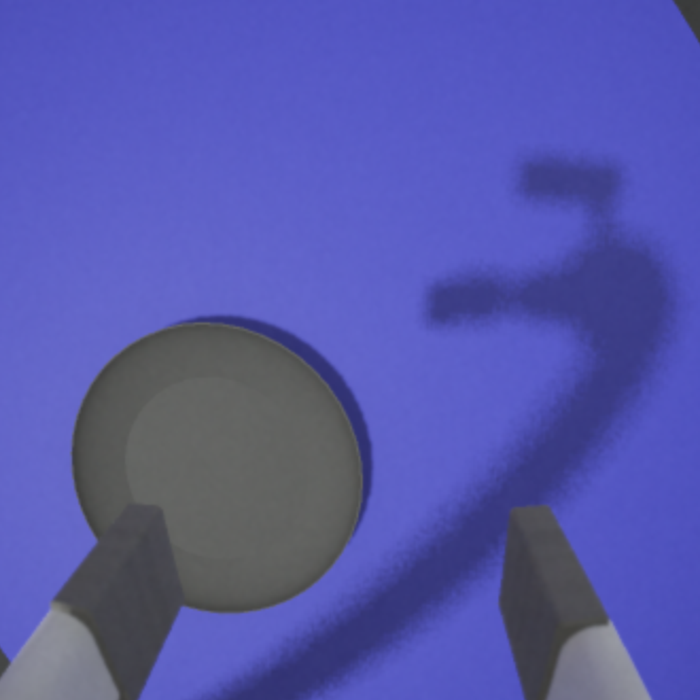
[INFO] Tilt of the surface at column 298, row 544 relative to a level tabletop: 20 degrees
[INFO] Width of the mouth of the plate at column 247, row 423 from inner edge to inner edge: 0.198 metres
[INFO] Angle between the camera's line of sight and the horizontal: 87 degrees
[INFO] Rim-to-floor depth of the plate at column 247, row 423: 0.017 metres
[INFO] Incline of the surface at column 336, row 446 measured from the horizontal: 26 degrees
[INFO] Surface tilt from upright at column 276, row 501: 90 degrees
